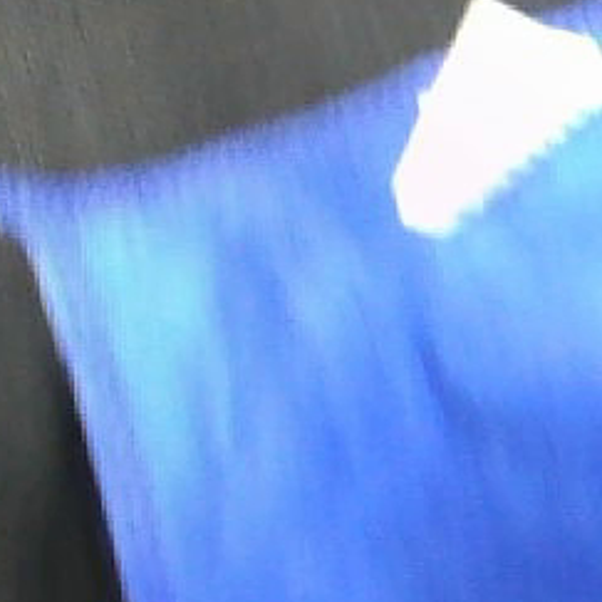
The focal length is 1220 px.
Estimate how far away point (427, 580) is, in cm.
15.7
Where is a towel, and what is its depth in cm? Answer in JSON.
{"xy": [429, 449], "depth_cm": 16.4}
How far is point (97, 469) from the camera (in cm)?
16.6
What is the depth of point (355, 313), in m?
0.17
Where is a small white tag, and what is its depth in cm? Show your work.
Position in the image: (496, 112)
Edge pixels: (424, 92), (544, 156)
Size in pixels = √((544 - 424)² + (156 - 92)²) = 136 px
True size ≈ 2.1 cm
Distance = focal length × true size / size in pixels = 1220 × 2.1 / 136 = 18.8 cm
